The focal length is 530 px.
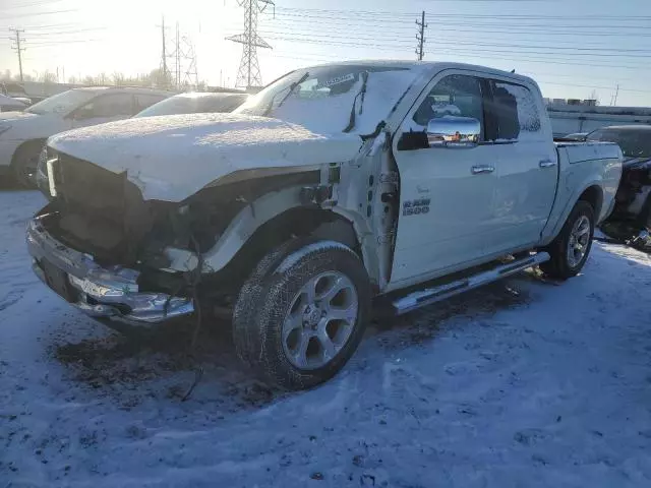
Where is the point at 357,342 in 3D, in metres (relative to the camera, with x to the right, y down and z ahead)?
(0.20, 0.60, 3.25)

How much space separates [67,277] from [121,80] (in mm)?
79112

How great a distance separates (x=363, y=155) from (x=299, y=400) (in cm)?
144

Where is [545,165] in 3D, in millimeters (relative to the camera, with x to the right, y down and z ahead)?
(1909, -683, 4613)

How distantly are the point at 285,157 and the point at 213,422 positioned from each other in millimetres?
1396

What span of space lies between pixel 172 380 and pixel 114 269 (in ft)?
2.61

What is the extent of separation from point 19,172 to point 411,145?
7364 millimetres

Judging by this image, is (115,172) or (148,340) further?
(148,340)

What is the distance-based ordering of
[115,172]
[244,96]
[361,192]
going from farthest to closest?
[244,96], [361,192], [115,172]

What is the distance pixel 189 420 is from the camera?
2.71 m

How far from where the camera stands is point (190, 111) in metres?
7.70

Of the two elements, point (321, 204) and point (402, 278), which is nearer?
point (321, 204)

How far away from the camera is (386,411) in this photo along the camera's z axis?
287 cm

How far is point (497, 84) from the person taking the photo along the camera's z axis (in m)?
4.33

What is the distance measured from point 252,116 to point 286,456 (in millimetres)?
2260

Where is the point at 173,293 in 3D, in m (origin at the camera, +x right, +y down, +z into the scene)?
(-0.74, 0.24, 2.60)

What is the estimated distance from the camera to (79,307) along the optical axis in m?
2.83

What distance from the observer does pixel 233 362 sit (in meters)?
3.33

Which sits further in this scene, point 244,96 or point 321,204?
point 244,96

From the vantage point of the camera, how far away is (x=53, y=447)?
242cm

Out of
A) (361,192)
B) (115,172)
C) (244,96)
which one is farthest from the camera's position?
(244,96)

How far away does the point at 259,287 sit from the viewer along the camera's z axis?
8.93ft

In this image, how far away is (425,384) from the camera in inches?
125
